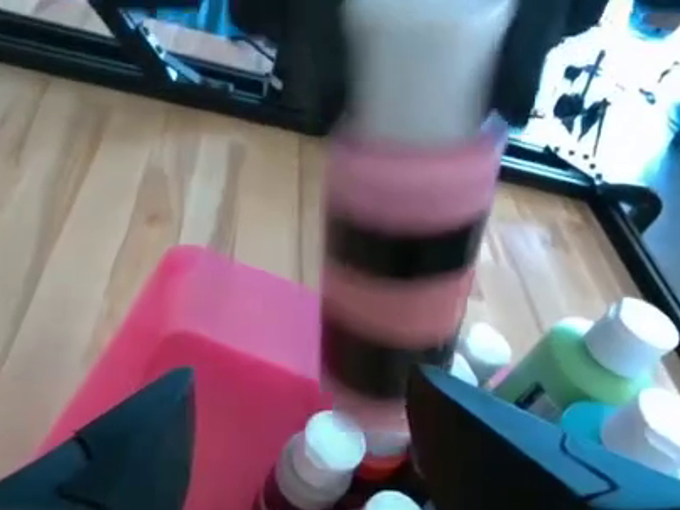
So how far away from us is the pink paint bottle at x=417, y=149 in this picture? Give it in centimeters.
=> 9 cm
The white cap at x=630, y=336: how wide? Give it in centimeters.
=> 3 cm
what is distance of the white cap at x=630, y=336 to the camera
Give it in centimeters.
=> 22 cm
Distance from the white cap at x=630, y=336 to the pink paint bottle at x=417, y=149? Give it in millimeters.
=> 186 mm
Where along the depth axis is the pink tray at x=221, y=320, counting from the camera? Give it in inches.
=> 14 in
